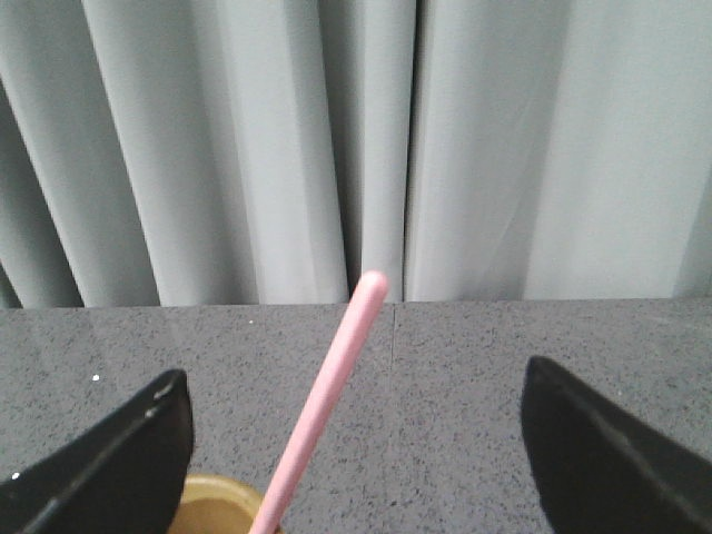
Input: Along the hand's own axes, what displacement gets it to the chopstick seen at (323, 413)?
Output: Left 1.2 cm; down 3.2 cm; forward 4.0 cm.
